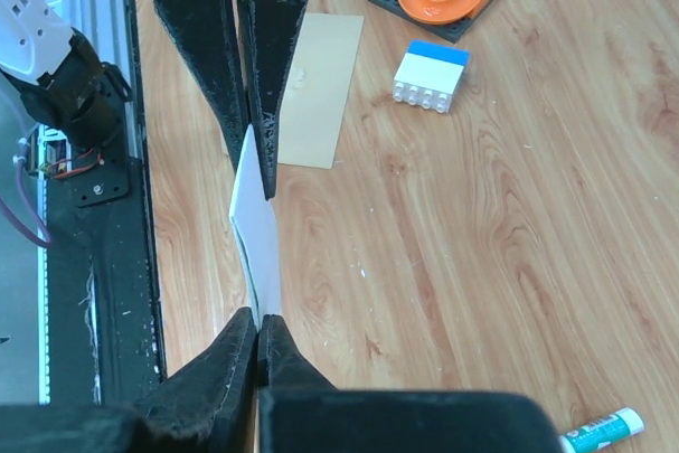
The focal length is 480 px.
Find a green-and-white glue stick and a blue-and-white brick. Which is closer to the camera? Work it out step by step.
Green-and-white glue stick: pixel (614, 427), depth: about 38.2 cm
Blue-and-white brick: pixel (433, 64), depth: about 51.3 cm
Compare the depths: 38.2 < 51.3
Closer: green-and-white glue stick
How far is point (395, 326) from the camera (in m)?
0.457
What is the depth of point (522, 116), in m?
0.509
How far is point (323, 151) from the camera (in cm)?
53.5
